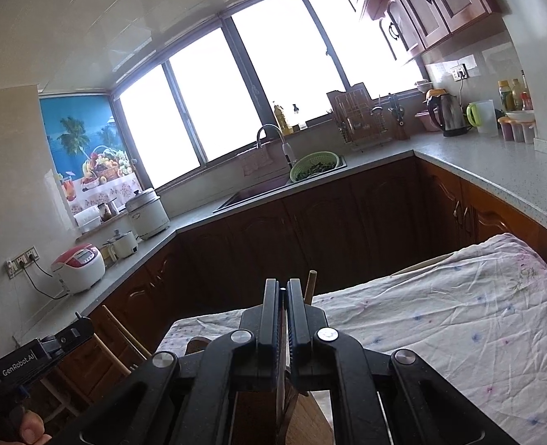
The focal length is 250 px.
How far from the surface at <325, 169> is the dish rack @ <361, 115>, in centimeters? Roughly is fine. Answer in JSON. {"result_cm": 42}
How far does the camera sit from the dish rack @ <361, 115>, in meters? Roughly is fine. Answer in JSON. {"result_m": 1.39}
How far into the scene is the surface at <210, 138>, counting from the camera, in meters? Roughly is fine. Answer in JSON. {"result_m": 2.03}
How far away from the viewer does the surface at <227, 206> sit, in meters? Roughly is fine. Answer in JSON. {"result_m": 1.50}
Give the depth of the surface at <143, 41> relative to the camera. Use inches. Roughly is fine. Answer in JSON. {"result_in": 59}
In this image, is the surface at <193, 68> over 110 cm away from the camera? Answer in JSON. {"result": true}
